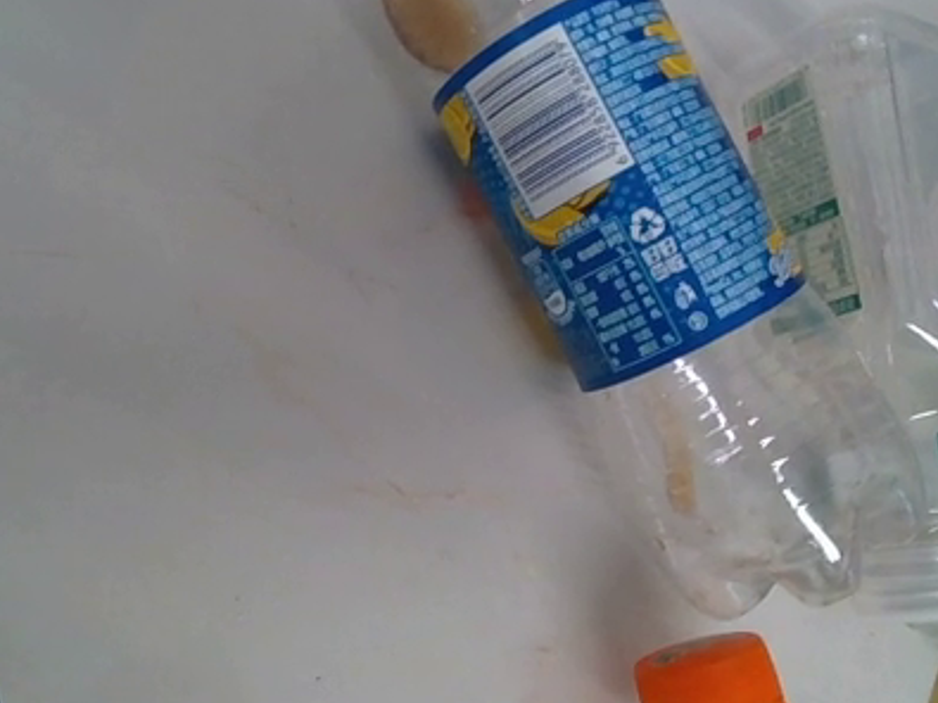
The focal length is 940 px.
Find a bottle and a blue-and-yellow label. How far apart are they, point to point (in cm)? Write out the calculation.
Bottle: pixel (737, 412), depth ~ 19.5 cm
Blue-and-yellow label: pixel (582, 122), depth ~ 19.1 cm
Difference in the image plane ~ 6.8 cm
Depth difference = 19.5 - 19.1 = 0.4 cm
Distance = sqrt(difference in the image plane**2 + depth difference**2) = sqrt(6.8**2 + 0.4**2) = 6.8 cm
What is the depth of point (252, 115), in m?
0.212
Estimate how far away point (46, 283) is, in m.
0.181
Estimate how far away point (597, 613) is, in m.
0.224
